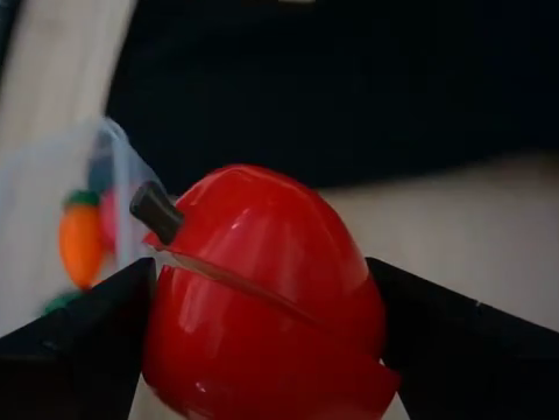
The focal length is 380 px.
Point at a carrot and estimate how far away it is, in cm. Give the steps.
Pixel: (80, 249)
Endpoints: (59, 240), (100, 240)
Span in the image = 100 - 59 = 41 px
Real span ~ 2.8 cm
Depth = focal length * real span / span in the image = 380 * 2.8 / 41 = 26.0 cm
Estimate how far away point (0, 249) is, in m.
0.370
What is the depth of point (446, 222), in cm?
23.6
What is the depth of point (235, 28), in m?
0.330
